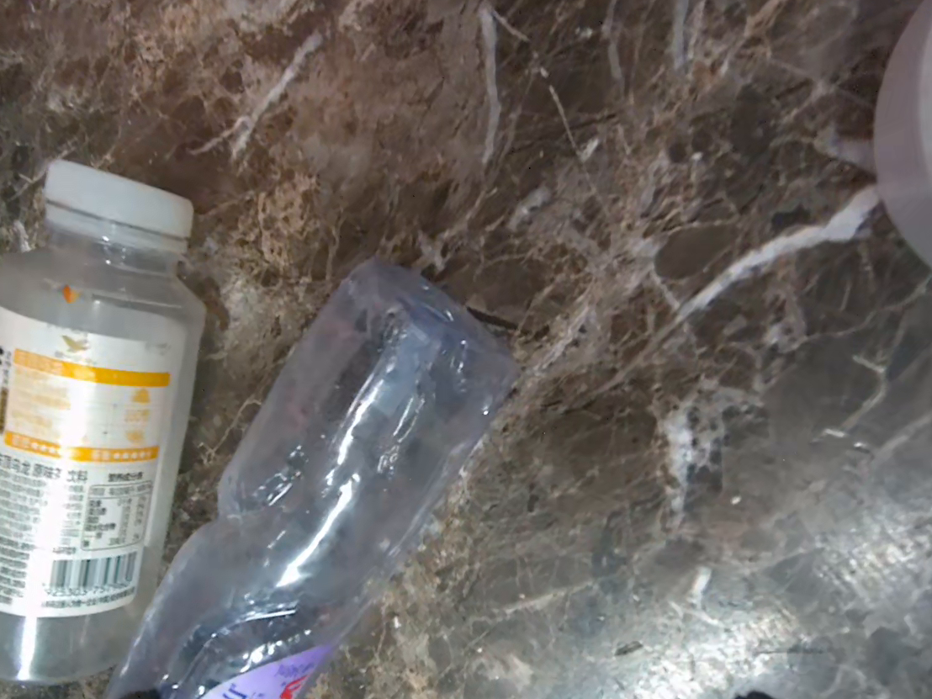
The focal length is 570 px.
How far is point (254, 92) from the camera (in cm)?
19.3
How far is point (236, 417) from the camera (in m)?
0.208
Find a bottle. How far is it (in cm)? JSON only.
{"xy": [97, 315], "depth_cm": 16.1}
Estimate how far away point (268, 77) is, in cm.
19.0
